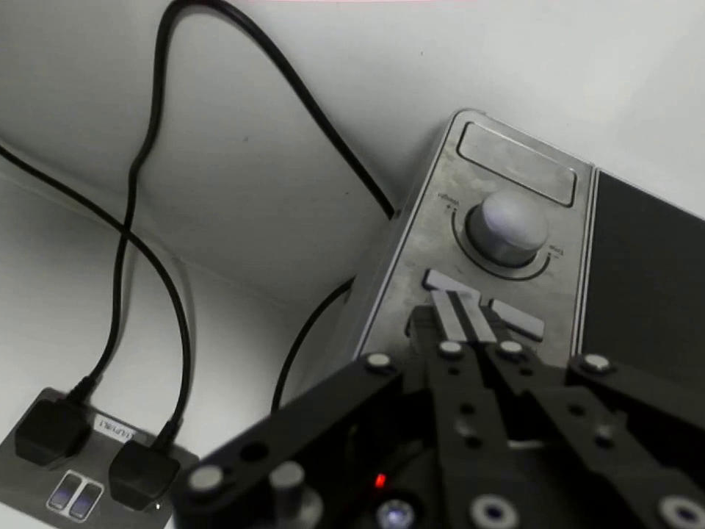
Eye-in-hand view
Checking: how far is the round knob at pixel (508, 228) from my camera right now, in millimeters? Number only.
202
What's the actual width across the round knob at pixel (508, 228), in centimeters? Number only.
2.9
